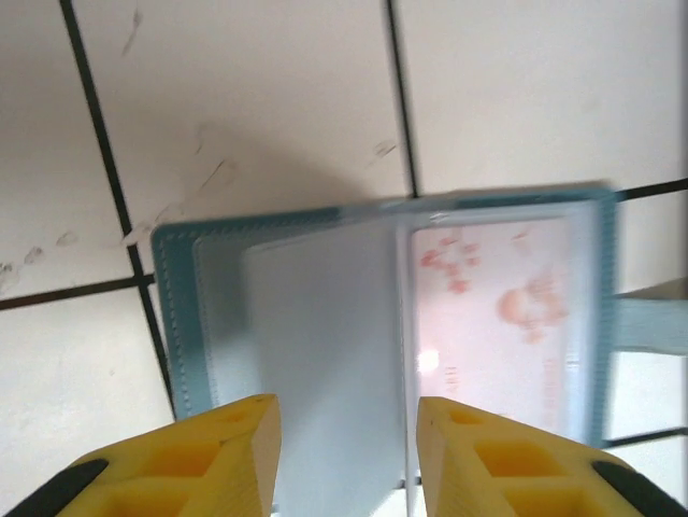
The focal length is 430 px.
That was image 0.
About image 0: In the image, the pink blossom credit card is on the right.
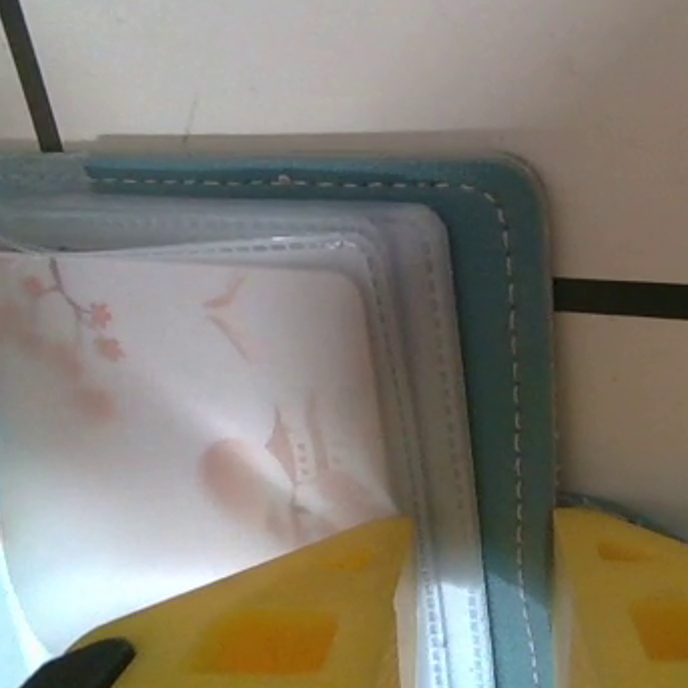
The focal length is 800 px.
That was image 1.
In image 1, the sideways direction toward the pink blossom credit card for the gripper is left.
